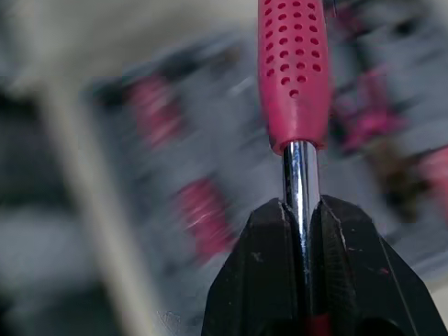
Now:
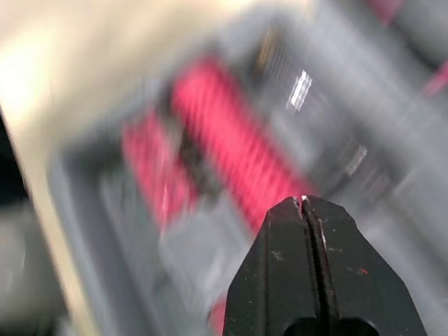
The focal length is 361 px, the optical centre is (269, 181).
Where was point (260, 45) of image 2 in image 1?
[209, 62]
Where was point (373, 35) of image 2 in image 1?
hidden
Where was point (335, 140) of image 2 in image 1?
[242, 125]
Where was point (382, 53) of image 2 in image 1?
hidden
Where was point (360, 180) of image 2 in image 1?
[251, 148]
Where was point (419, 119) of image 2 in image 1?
hidden
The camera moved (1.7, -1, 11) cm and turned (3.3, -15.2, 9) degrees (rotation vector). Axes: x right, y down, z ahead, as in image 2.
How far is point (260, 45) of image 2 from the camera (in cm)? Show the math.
In image 1: (209, 62)
Lens distortion: small
Corrected for the turn = (209, 62) rotated by (-3.3, 15.2, -9) degrees = (290, 89)
Parallax in y = 89 - 45 = 44 px
Pixels from centre = 89 - 181 = -92 px
Depth = (focal length * move down - pixels from centre * move ahead) / parallax = (361 * (-1) - (-92) * 11) / 44 = (-361 - (-1012)) / 44 = 651 / 44 = 14.8 cm
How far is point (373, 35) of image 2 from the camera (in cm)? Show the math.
In image 1: hidden, so can't triangulate
Estimated depth ≈ 12.9 cm
